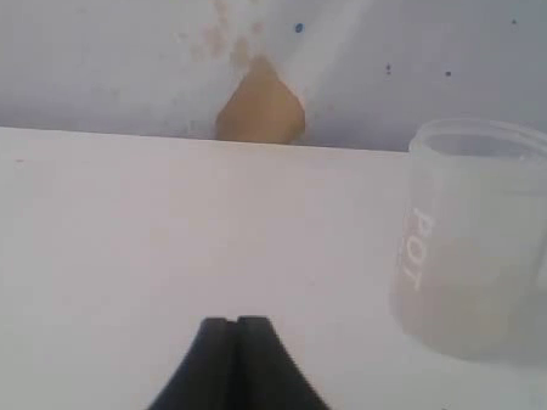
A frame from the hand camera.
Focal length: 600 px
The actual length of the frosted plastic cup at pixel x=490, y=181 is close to 15.8 centimetres.
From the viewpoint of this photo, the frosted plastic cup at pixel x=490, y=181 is 33.4 centimetres away.
